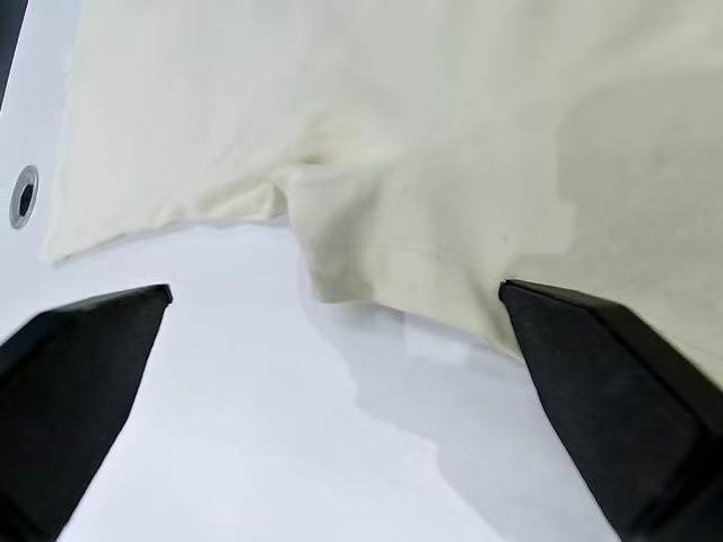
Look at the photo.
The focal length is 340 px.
From where the picture was taken, pixel <523, 475> is about 108 mm away.
The picture puts pixel <385, 315> at a depth of 132 mm.
Of pixel <269, 368> and pixel <163, 216>, the one in front from the camera's view is pixel <269, 368>.
Pixel <699, 261> lies at roughly 89 mm from the camera.
